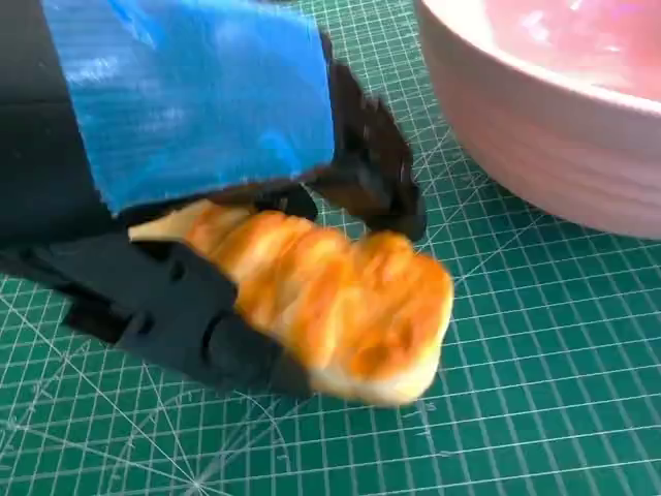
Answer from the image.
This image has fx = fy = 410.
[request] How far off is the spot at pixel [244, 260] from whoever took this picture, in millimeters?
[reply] 117 millimeters.
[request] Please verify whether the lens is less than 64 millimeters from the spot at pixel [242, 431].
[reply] No.
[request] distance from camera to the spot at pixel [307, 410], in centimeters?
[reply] 15.6 centimeters.
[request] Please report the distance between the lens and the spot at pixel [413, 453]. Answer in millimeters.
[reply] 142 millimeters.
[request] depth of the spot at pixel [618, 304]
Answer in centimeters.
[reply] 15.9 centimeters.
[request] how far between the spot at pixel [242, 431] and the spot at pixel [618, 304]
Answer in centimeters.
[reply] 15.6 centimeters.
